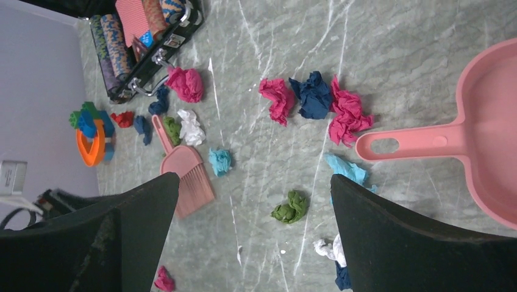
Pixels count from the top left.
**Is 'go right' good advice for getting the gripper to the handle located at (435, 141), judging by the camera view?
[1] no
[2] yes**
2

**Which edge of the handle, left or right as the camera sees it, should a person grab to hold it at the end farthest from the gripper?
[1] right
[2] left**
1

